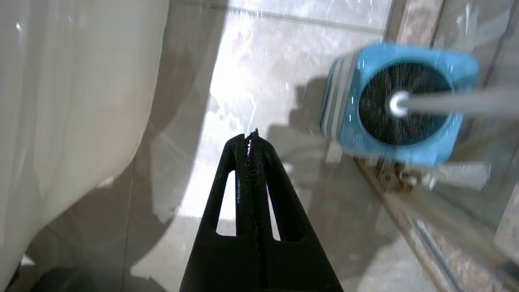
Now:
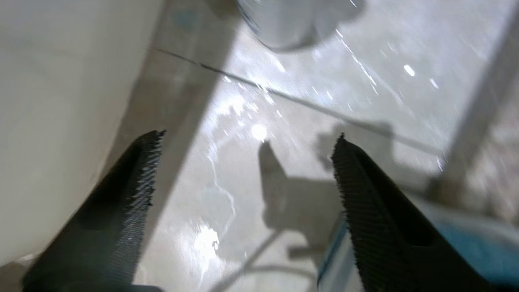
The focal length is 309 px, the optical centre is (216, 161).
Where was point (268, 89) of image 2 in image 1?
[262, 13]
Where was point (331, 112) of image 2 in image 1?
[307, 20]
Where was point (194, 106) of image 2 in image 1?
[212, 38]
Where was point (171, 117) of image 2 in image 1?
[197, 50]
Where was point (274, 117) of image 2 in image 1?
[270, 32]
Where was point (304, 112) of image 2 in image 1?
[289, 24]
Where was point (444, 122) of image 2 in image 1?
[379, 10]
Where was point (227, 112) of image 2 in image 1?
[236, 37]
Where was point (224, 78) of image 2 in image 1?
[229, 12]
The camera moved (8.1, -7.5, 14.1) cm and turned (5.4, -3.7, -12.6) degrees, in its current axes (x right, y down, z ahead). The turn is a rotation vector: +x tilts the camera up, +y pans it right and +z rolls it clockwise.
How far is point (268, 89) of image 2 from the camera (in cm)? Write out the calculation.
Same point in image 1: (262, 13)
Lens distortion: small
With the camera's turn undone = (262, 13) rotated by (-5.4, 3.7, 12.6) degrees = (308, 60)
Disparity in x = 308 − 268 = 40 px
Pixels from centre = 308 − 216 = 92 px
Depth = (focal length × move right − pixels from centre × move ahead) / disparity = (309 × 8.1 − 92 × 14.1) / 40 = (2502.9 − 1297.2) / 40 = 1205.7 / 40 = 30.1 cm
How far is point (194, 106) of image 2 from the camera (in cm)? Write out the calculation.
Same point in image 1: (212, 38)
Lens distortion: small
With the camera's turn undone = (212, 38) rotated by (-5.4, 3.7, 12.6) degrees = (255, 74)
Disparity in x = 255 − 194 = 61 px
Pixels from centre = 255 − 216 = 39 px
Depth = (focal length × move right − pixels from centre × move ahead) / disparity = (309 × 8.1 − 39 × 14.1) / 61 = (2502.9 − 549.9) / 61 = 1953 / 61 = 32.0 cm
